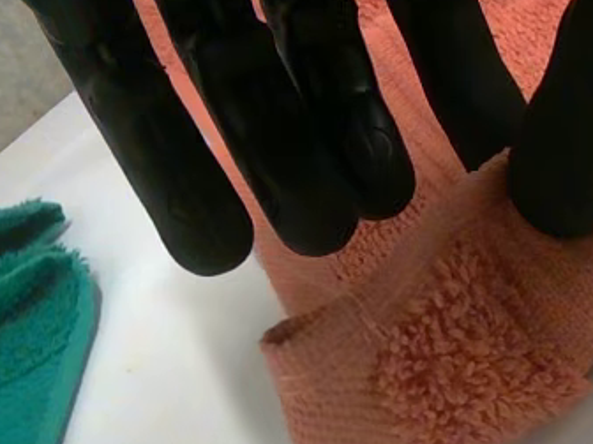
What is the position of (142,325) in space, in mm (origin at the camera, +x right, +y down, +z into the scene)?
(-47, 32, 220)

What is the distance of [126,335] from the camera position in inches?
8.71

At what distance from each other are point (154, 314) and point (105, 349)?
19 mm

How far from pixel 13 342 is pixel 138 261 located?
4.9 cm

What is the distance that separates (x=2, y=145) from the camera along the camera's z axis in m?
0.601

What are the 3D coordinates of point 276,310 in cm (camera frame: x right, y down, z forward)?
(-0.5, 2.3, 18.1)

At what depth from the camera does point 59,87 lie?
603 millimetres

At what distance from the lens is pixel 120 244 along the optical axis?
0.909 ft

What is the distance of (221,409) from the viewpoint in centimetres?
16.5

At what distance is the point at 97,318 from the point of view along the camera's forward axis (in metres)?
0.242

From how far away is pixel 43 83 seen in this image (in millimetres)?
599

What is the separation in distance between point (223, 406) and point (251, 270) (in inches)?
1.93

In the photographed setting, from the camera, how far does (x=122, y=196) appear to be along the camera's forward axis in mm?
320

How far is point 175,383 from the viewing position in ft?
0.607

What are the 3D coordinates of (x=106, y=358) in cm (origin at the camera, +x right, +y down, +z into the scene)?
(-5.7, 4.2, 21.7)
